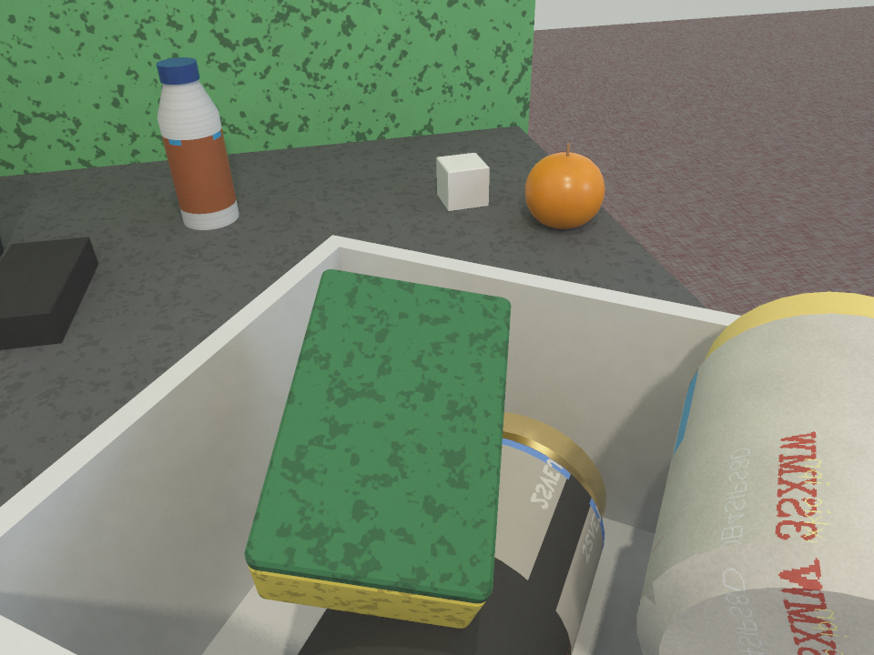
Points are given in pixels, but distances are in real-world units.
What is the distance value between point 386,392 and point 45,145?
2.144ft

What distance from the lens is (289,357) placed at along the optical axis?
11.03 inches

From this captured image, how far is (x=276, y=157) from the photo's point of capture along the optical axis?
721 millimetres

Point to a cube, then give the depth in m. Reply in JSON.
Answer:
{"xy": [462, 181], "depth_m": 0.591}

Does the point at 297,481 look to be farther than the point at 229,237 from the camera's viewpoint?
No

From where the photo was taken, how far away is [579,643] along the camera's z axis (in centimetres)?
27.0

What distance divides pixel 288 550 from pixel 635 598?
0.589 feet

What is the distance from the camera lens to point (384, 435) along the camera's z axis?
18.5 centimetres

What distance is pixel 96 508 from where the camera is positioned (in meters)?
0.20

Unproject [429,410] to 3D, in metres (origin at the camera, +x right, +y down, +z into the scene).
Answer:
(-0.002, 0.023, 0.191)

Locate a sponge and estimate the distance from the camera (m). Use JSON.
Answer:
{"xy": [388, 455], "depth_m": 0.182}

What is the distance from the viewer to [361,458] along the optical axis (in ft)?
0.59

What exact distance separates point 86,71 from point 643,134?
2548 millimetres

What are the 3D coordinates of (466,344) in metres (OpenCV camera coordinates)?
(0.009, 0.005, 0.205)

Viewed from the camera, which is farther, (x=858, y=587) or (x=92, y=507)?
(x=92, y=507)

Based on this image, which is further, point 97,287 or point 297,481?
point 97,287

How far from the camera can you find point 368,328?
20.4cm

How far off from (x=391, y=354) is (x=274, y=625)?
14.8 centimetres

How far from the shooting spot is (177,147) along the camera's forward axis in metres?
0.54
